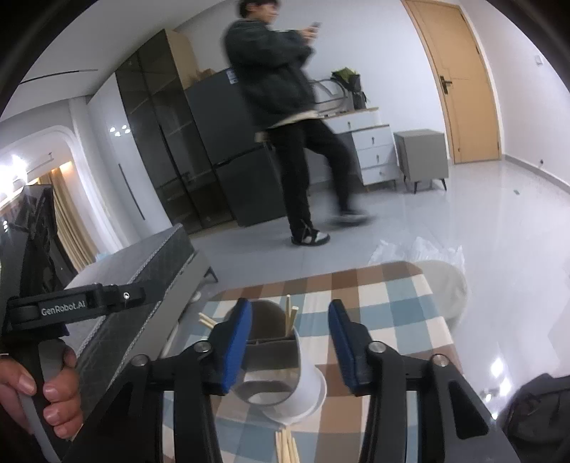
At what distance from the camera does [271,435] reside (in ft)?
0.816

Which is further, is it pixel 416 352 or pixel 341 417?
pixel 416 352

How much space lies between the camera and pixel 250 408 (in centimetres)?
30.1

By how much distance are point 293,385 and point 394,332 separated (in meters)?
0.226

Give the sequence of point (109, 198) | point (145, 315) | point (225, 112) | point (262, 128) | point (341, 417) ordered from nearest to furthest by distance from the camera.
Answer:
point (341, 417) → point (145, 315) → point (262, 128) → point (225, 112) → point (109, 198)

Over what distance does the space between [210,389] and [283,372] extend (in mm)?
240

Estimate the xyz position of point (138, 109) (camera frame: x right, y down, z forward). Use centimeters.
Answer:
(-154.9, -140.5, 149.8)

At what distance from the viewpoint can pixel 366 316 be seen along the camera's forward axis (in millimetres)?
402

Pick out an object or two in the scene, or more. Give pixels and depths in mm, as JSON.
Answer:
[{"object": "holder", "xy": [278, 360], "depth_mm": 261}]

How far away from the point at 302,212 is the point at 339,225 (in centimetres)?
33.9

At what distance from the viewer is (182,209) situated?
82.36 inches

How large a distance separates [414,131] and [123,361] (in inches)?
94.67

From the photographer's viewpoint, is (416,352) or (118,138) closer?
(416,352)

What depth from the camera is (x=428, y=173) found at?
4.629 feet

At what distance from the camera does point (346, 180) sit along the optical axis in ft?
4.373

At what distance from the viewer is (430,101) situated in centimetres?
155.4

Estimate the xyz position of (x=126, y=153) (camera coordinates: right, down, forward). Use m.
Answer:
(-1.819, -1.039, 1.762)

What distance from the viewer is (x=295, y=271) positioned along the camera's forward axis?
1218 mm
